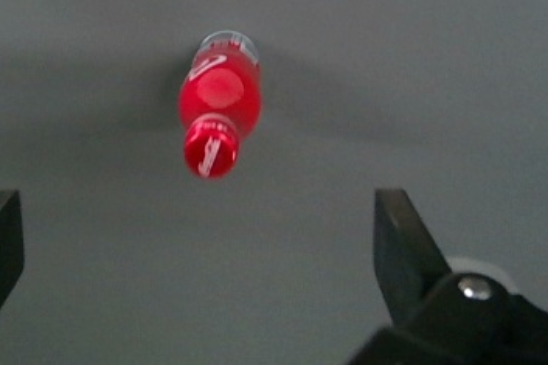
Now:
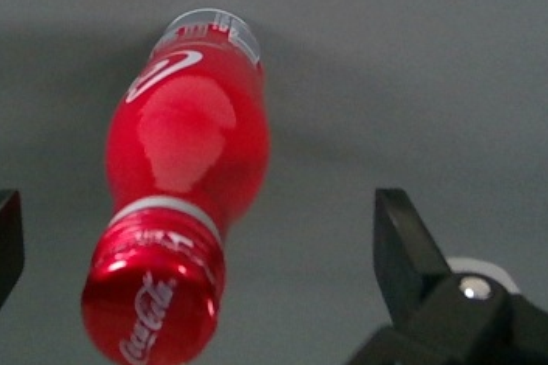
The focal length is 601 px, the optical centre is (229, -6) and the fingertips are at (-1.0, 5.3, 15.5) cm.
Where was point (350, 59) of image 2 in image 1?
[315, 62]
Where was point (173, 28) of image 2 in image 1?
[206, 43]
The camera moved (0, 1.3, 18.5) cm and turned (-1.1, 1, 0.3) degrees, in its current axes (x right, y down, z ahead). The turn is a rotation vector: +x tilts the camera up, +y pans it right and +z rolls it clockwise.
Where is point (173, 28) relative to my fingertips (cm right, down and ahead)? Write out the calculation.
Same point in image 1: (206, 43)
Lens distortion: small
With the camera's turn undone = (206, 43) rotated by (1.1, -1, -0.3) degrees = (196, 32)
Parallax in x = 196 − 173 = 23 px
Pixels from centre = 196 − 229 = -33 px
Depth = (focal length × move right − pixels from centre × move ahead) ÷ parallax = (601 × 0 − (-33) × 18.5) ÷ 23 = (0 − (-610.5)) ÷ 23 = 610.5 ÷ 23 = 26.5 cm
Right of the camera = (x − centre x) × depth ÷ focal length = (173 − 229) × 26.5 ÷ 601 = -2.5 cm
Down from the camera = (y − centre y) × depth ÷ focal length = (28 − (-6)) × 26.5 ÷ 601 = 1.5 cm
From the fingertips = (right, down, depth) − fingertips = (-2.5, 1.5, 26.5) − (-1.0, 5.3, 15.5) = (-1.5, -3.8, 11.0) cm
Between the fingers? no
